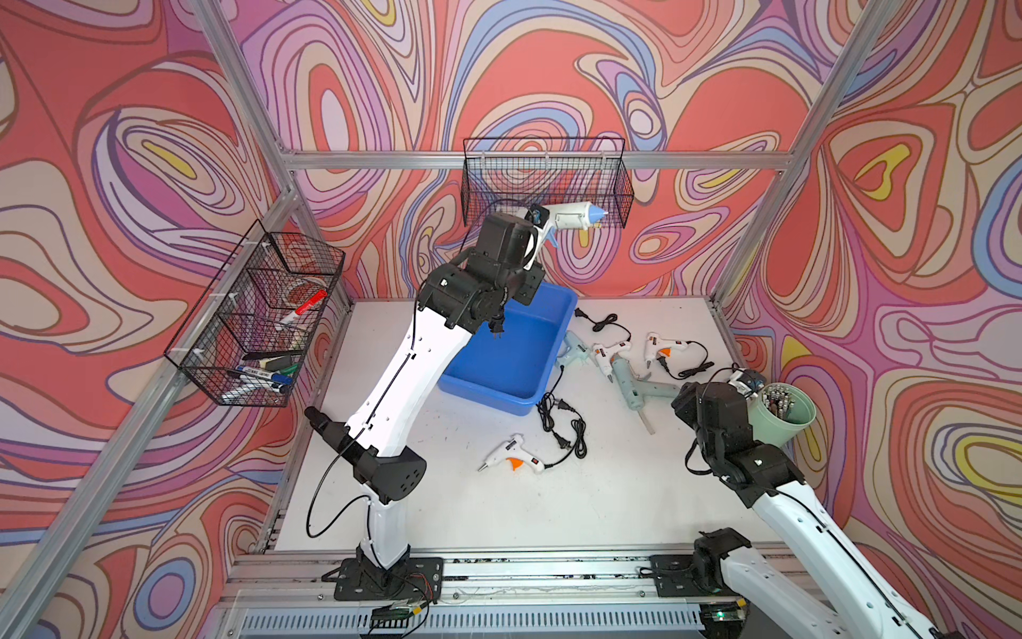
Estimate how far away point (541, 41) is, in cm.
76.6
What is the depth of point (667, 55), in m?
0.786
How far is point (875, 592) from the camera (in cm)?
42.2
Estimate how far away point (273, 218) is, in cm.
87.2
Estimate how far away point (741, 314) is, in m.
1.157
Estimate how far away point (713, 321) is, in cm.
118.7
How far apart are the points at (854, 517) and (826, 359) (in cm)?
31.6
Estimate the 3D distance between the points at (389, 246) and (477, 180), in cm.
32.7
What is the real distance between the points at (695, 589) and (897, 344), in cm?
56.8
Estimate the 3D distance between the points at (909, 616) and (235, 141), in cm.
124.6
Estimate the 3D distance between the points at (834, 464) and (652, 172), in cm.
77.3
